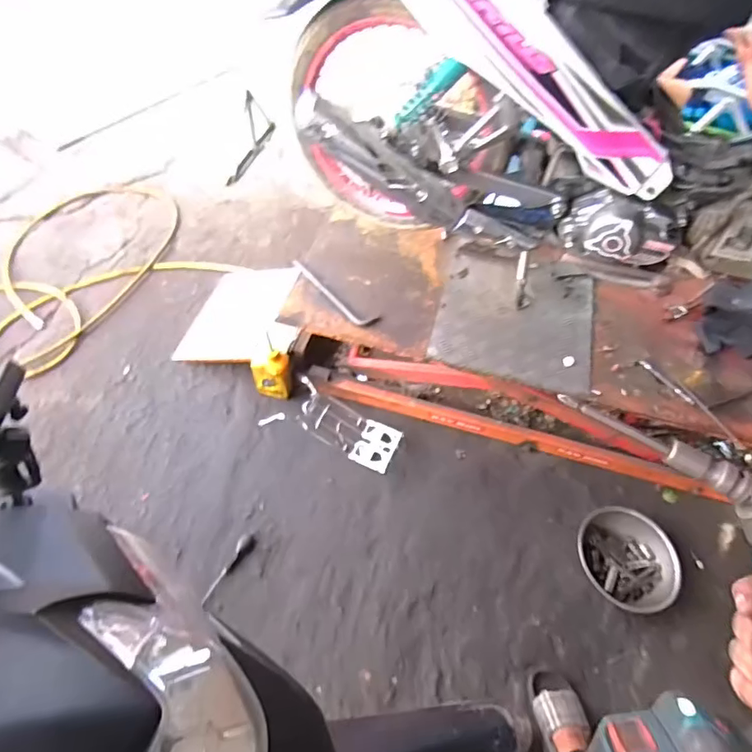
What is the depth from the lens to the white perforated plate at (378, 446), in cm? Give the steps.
Opposite edges: (386, 424), (364, 467)
Real size across the view ≈ 14.4 cm
Size in the image = √((386 - 364)² + (467 - 424)²) = 48 px
Focal length ≈ 500 px
Depth = focal length · real size / size in the image = 500 · 14.4 / 48 = 150.0 cm
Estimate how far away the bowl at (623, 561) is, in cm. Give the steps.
Opposite edges: (630, 508), (630, 613)
Real size across the view ≈ 29.0 cm
Size in the image = 613 - 508 = 105 px
Depth = focal length · real size / size in the image = 500 · 29.0 / 105 = 138.1 cm
